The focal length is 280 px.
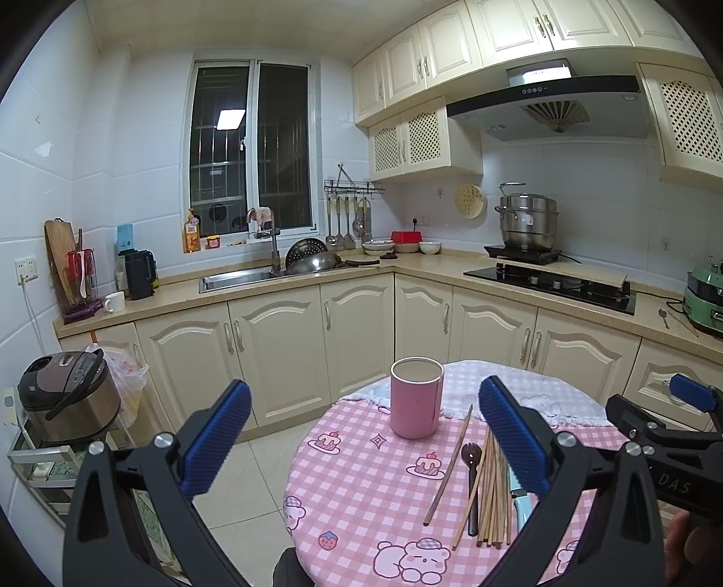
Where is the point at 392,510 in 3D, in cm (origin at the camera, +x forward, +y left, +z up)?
(27.2, -3.4, -25.6)

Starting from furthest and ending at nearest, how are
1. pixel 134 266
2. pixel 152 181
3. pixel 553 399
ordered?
pixel 152 181
pixel 134 266
pixel 553 399

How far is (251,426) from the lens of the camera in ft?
4.033

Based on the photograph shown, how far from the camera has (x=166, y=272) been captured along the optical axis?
132.0 cm

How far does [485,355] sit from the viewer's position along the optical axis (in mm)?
1075

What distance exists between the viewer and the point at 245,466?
106.6cm

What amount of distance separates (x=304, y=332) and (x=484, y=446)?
1.040 meters

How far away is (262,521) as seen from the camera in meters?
0.783

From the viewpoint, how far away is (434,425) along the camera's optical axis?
0.404 m

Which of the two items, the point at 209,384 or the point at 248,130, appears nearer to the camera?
the point at 209,384

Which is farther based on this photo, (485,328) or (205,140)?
(205,140)

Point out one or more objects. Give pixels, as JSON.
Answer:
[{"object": "rice cooker", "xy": [68, 393]}]

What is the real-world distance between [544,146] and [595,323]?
3.366 feet

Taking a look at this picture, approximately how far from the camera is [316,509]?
0.273m

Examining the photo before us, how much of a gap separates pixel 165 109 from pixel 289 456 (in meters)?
2.084

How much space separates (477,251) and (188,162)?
75.34 inches

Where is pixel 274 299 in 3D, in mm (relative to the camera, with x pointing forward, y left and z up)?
(1169, 391, 14)

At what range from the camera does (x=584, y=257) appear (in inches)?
42.35
